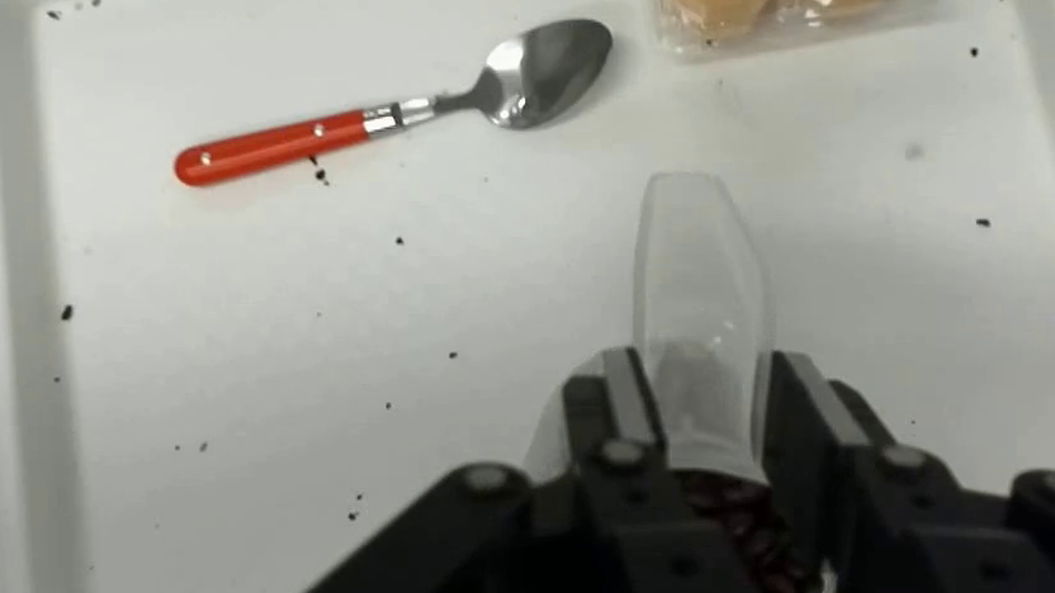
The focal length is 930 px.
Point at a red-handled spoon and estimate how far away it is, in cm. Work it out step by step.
Pixel: (339, 128)
Edges: (259, 173), (610, 51)
Apparent size = √((610 - 259)² + (173 - 51)²) = 372 px
Real size ≈ 15.7 cm
Depth = focal length · real size / apparent size = 930 · 15.7 / 372 = 39.2 cm
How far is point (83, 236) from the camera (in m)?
0.407
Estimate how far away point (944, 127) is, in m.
0.364
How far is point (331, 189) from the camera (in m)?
0.394
